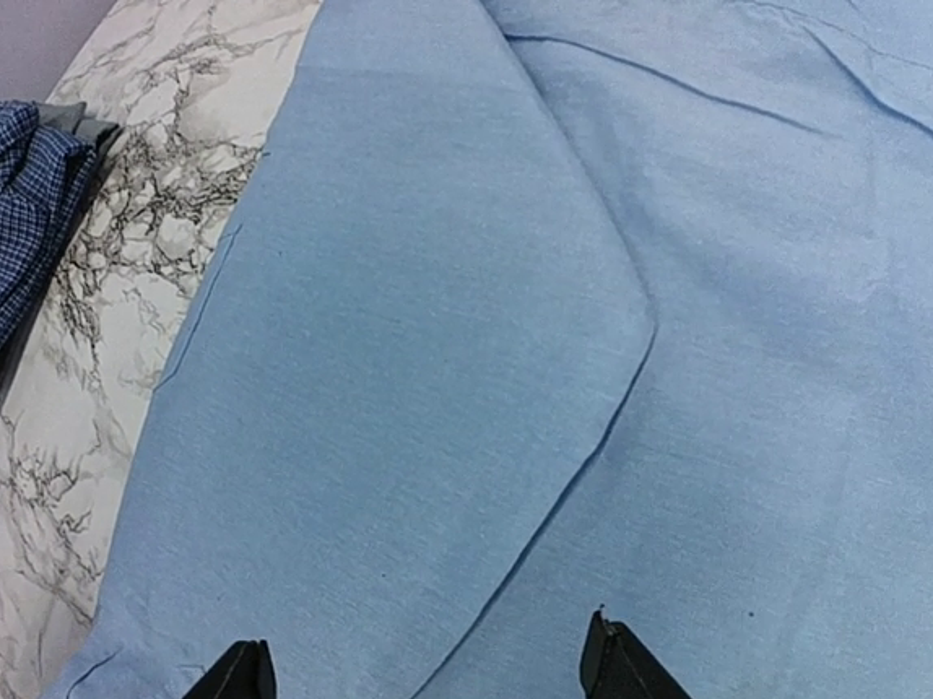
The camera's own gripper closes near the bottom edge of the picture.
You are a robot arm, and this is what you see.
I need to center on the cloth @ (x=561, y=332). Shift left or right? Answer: right
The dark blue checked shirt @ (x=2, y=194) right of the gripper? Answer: no
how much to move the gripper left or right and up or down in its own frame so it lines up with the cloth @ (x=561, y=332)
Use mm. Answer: right 49 mm and up 26 mm
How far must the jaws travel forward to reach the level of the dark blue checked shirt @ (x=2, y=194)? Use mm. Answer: 278 mm
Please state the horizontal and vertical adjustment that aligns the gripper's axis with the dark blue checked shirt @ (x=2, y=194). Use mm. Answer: left 289 mm and up 75 mm
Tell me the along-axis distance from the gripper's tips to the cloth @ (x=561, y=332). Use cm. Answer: 10.5 cm
